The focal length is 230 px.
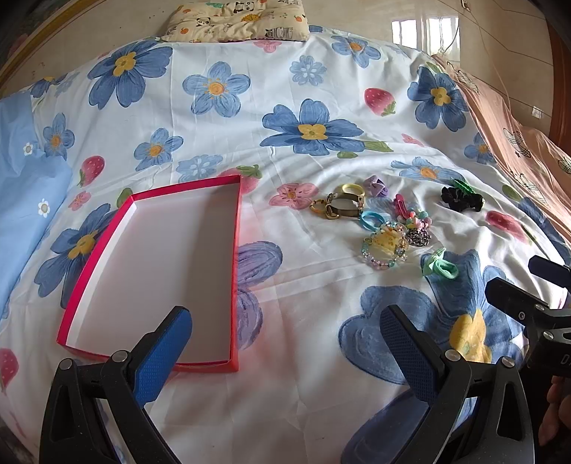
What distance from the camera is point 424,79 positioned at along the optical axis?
0.588 metres

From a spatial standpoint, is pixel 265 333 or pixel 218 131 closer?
pixel 265 333

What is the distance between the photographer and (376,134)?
587 mm

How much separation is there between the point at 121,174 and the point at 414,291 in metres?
0.673

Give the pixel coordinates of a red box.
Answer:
[231, 269]

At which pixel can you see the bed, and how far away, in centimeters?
[319,340], 17.3 centimeters

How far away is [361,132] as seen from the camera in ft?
1.935

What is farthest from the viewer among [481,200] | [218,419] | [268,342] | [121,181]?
[121,181]

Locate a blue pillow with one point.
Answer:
(13, 194)

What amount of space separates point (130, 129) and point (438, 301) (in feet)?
2.463

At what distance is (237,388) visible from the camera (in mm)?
145

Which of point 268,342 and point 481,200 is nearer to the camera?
point 268,342

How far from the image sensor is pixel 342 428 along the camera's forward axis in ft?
0.365

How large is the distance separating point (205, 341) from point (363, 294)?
0.154 m

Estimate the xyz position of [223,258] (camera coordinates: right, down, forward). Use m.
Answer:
(-0.071, 0.031, 0.257)

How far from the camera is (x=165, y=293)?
0.223 metres

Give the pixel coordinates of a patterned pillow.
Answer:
[237, 18]

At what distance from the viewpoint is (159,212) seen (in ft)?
1.113

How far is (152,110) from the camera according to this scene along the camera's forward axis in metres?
0.485

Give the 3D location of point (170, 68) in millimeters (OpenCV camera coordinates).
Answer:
(-306, -444, 443)

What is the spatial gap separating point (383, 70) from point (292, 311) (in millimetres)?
809
